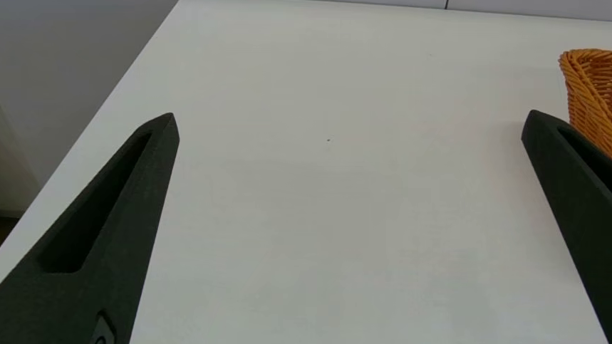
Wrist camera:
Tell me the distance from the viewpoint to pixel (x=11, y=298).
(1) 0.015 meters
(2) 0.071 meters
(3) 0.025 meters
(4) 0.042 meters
2
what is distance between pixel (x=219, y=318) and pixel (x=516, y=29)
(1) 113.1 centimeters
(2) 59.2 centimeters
2
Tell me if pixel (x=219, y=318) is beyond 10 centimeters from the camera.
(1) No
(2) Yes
2
